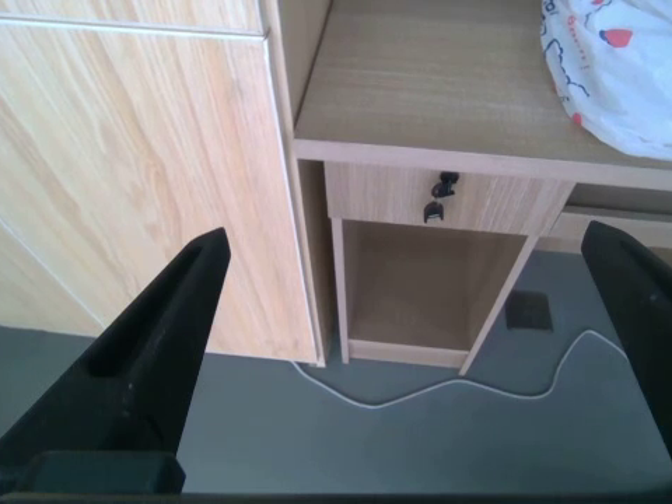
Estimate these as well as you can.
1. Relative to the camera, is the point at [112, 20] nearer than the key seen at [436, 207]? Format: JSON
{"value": true}
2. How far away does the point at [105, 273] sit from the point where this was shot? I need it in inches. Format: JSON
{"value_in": 30.9}
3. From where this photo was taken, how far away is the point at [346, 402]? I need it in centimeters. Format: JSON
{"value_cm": 102.1}
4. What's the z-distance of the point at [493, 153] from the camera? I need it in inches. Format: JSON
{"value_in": 18.8}
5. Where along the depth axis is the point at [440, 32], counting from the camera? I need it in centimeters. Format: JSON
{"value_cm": 61.4}
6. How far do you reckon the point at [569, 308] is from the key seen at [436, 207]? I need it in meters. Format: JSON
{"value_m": 0.793}
